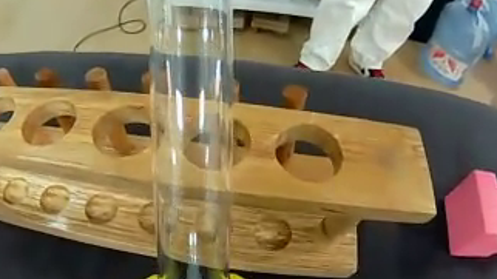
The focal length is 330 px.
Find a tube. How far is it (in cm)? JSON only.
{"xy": [195, 87], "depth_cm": 7.9}
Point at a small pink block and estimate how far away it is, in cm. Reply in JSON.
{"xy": [479, 231], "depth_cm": 13.1}
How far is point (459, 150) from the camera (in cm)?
19.3
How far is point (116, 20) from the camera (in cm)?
155.0
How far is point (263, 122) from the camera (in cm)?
10.2
